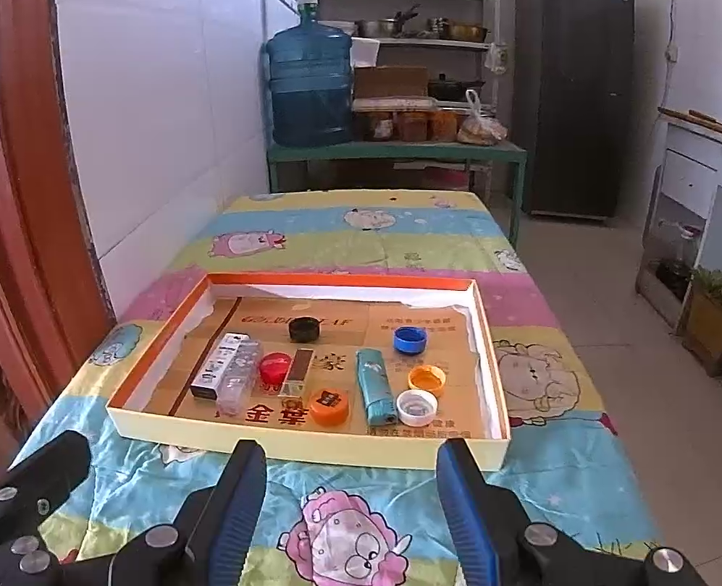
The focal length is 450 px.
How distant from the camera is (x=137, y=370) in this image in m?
0.342

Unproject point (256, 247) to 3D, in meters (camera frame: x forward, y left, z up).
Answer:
(0.637, 0.152, 0.069)

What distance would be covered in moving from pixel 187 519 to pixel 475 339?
36.6cm

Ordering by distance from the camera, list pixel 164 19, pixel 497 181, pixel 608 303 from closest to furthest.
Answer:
pixel 164 19 → pixel 608 303 → pixel 497 181

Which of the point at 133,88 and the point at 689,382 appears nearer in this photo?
the point at 133,88

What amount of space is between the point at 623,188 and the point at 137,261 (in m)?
2.603

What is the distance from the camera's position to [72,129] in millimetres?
374

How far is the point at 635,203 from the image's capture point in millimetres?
2189

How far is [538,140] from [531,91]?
0.272 metres

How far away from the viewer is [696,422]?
93.2cm

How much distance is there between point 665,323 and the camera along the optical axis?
1367mm

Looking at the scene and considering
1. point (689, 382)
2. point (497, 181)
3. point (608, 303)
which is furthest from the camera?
point (497, 181)

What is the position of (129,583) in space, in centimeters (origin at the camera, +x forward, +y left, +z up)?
(5.7, 4.0, -4.9)

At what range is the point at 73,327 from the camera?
39.7cm

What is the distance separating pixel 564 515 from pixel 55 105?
56.2 centimetres

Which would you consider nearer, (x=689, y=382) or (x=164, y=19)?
(x=164, y=19)

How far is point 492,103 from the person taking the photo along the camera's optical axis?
7.404 feet

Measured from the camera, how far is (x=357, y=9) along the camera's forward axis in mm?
2186

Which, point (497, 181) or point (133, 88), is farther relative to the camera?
point (497, 181)

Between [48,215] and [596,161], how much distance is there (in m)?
2.492

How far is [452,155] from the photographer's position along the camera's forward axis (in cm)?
130.9

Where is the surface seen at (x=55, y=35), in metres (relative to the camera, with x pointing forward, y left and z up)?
(0.313, 0.302, 0.271)

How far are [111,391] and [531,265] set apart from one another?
1.725 meters
